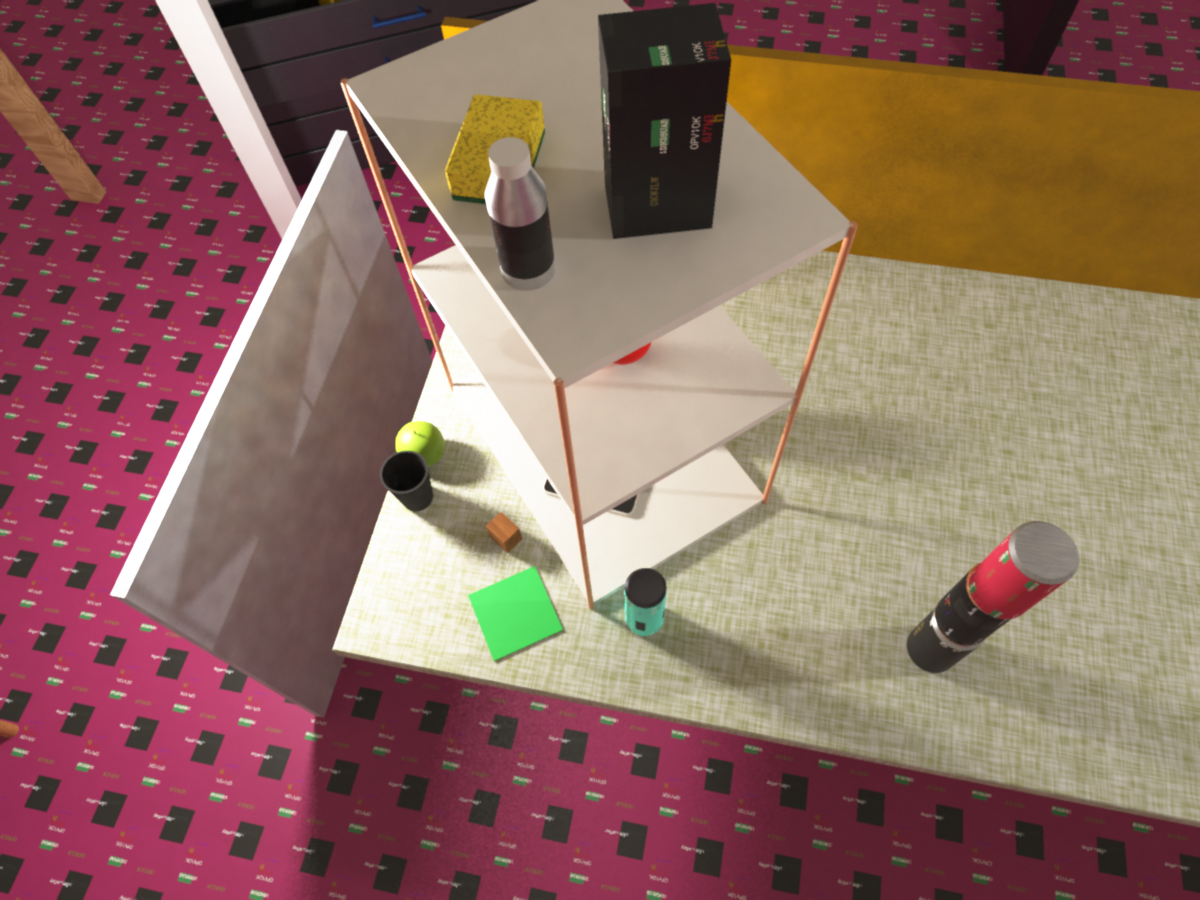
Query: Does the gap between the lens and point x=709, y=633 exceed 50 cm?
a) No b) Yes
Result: b
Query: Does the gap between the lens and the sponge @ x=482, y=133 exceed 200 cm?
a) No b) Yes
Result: a
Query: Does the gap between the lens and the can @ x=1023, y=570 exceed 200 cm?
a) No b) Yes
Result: a
